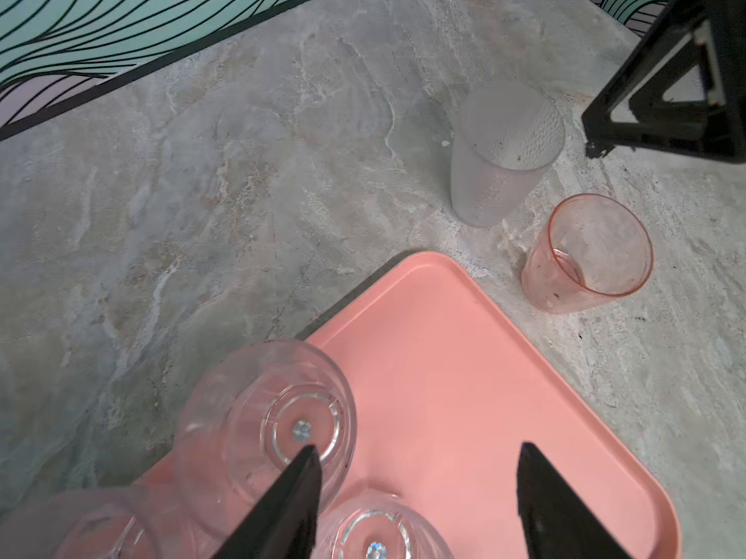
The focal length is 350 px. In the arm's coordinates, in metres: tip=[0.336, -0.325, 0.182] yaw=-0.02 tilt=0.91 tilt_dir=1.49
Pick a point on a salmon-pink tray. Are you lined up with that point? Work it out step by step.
Salmon-pink tray: pixel (459, 391)
Spot straight below the gripper: (403, 438)
Offset right in the picture ≈ 0.041 m
Offset up in the picture ≈ 0.030 m
Picture right, in the arm's axes = (cos(yaw), sin(yaw)) = (cos(-0.02), sin(-0.02)) = (1.000, -0.020)
Picture up, in the arm's axes = (-sin(yaw), cos(yaw)) = (0.020, 1.000)
Move = offset right · picture right + offset up · picture up = 0.041 · (1.000, -0.020) + 0.030 · (0.020, 1.000) = (0.042, 0.029) m
Target = tip + move = (0.336, -0.325) + (0.042, 0.029) = (0.378, -0.296) m
Length of the move = √(0.042² + 0.029²) = 0.051 m
Lined up (within 0.02 m)? 0.051 ≥ 0.02, so no
